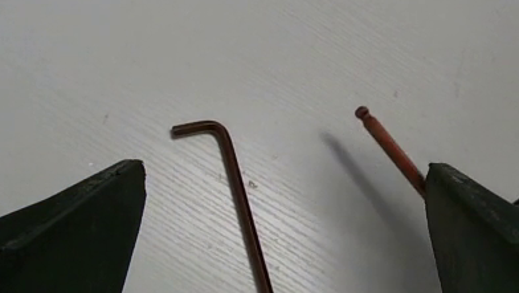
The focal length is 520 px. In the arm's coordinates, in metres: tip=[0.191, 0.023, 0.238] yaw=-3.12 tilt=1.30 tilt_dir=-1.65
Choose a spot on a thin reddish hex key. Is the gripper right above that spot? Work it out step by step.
Thin reddish hex key: pixel (215, 129)
Going straight down, the gripper lands at: (177, 265)
Gap right in the image: about 0.018 m
Gap up in the image: about 0.098 m
Image right, in the arm's axes = (cos(yaw), sin(yaw)) = (cos(-3.12), sin(-3.12)) = (-1.000, -0.022)
Image up, in the arm's axes = (-sin(yaw), cos(yaw)) = (0.022, -1.000)
Move = gap right * image right + gap up * image up = 0.018 * (-1.000, -0.022) + 0.098 * (0.022, -1.000) = (-0.016, -0.098) m
New position = tip + move = (0.191, 0.023) + (-0.016, -0.098) = (0.175, -0.075) m
Distance to move = sqrt((-0.016)^2 + (-0.098)^2) = 0.099 m
Lined up (within 0.02 m)? 0.099 >= 0.02, so no
